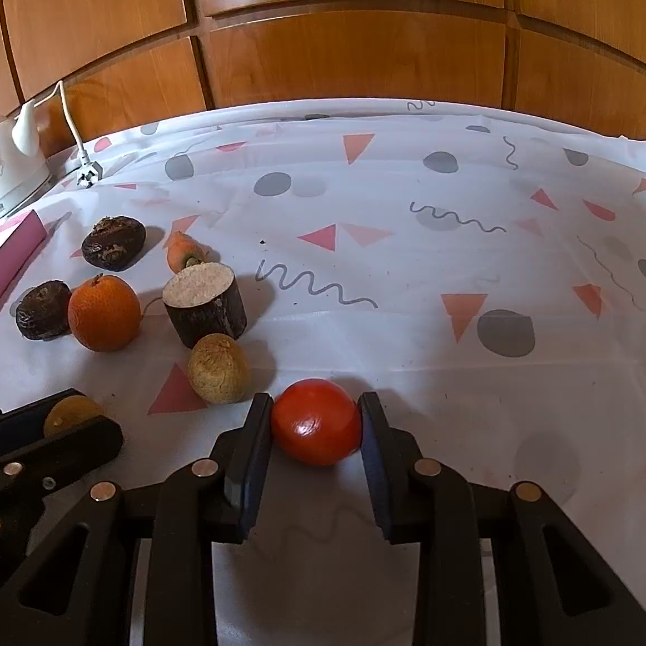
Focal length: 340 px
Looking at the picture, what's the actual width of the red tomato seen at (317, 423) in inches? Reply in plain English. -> That'd be about 1.1 inches.
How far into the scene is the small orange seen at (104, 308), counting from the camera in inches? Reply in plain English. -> Depth: 5.4 inches.
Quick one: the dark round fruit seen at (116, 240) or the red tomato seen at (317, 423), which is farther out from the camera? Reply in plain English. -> It's the dark round fruit.
